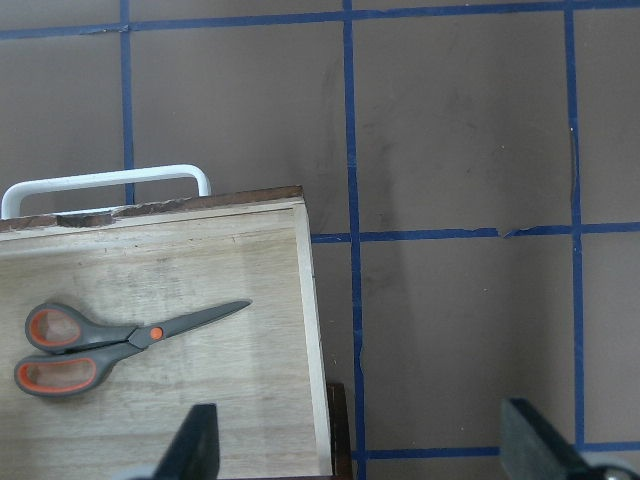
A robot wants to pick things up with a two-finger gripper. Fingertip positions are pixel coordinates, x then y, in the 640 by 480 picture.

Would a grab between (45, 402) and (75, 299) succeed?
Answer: Yes

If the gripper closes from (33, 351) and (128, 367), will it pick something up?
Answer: No

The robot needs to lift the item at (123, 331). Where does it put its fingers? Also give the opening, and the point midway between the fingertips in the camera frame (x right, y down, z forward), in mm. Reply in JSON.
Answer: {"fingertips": [[55, 404], [77, 299]], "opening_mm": 89, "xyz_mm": [-220, 97, 391]}

